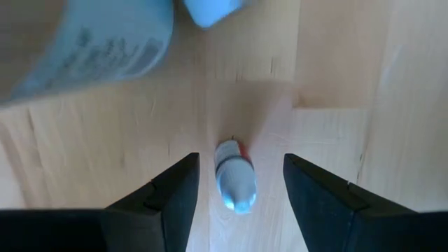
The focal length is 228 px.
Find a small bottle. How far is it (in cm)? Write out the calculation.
Pixel: (234, 175)
Edges: (215, 178), (255, 175)
Span in the image = sqrt((255 - 215)**2 + (178 - 175)**2) = 40 px
Physical span ~ 1.9 cm
Depth = focal length * physical span / span in the image = 228 * 1.9 / 40 = 10.8 cm
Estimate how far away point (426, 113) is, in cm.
13.0
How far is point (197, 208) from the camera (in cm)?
14.1
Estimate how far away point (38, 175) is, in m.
0.13
